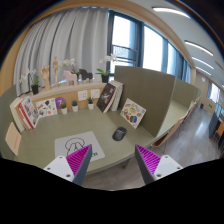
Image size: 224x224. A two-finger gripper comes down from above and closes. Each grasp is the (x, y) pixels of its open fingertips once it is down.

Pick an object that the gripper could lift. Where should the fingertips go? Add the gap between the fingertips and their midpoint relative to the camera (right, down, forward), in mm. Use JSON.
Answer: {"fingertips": [[112, 133], [126, 136]], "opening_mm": 85, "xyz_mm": [44, 139, 513]}

